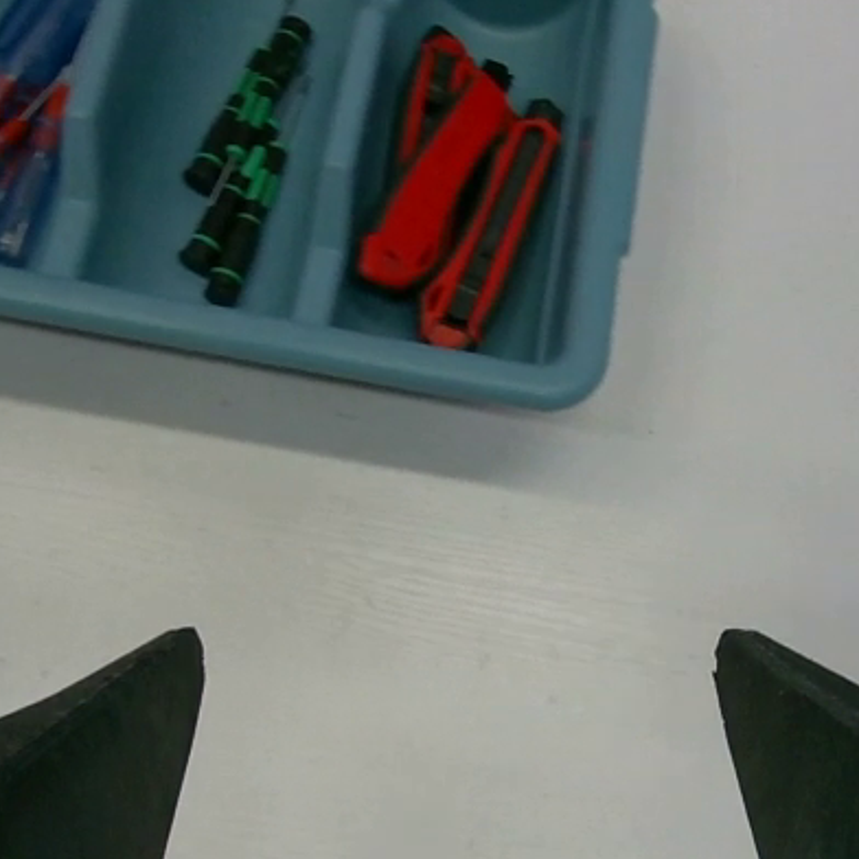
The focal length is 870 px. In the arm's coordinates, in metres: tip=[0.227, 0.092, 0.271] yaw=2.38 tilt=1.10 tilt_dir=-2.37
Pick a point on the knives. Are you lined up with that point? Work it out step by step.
Knives: at (441, 172)
Where the gripper would land if lowered straight down: (418, 717)
Offset right in the picture ~ 0.009 m
Offset up in the picture ~ 0.263 m
Picture right, in the arm's axes = (cos(yaw), sin(yaw)) = (cos(2.38), sin(2.38)) = (-0.724, 0.690)
Picture up, in the arm's axes = (-sin(yaw), cos(yaw)) = (-0.690, -0.724)
Move = offset right * picture right + offset up * picture up = 0.009 * (-0.724, 0.690) + 0.263 * (-0.690, -0.724) = (-0.188, -0.184) m
Target = tip + move = (0.227, 0.092) + (-0.188, -0.184) = (0.039, -0.092) m
Distance to move = sqrt((-0.188)**2 + (-0.184)**2) = 0.263 m
Lined up (within 0.02 m)? 0.263 >= 0.02, so no
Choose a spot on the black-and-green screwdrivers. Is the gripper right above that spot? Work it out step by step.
Black-and-green screwdrivers: at (242, 165)
Where the gripper would land if lowered straight down: (418, 717)
Offset right in the picture ~ -0.096 m
Offset up in the picture ~ 0.286 m
Picture right, in the arm's axes = (cos(yaw), sin(yaw)) = (cos(2.38), sin(2.38)) = (-0.724, 0.690)
Picture up, in the arm's axes = (-sin(yaw), cos(yaw)) = (-0.690, -0.724)
Move = offset right * picture right + offset up * picture up = -0.096 * (-0.724, 0.690) + 0.286 * (-0.690, -0.724) = (-0.128, -0.273) m
Target = tip + move = (0.227, 0.092) + (-0.128, -0.273) = (0.099, -0.181) m
Distance to move = sqrt((-0.128)**2 + (-0.273)**2) = 0.302 m
Lined up (within 0.02 m)? 0.302 >= 0.02, so no
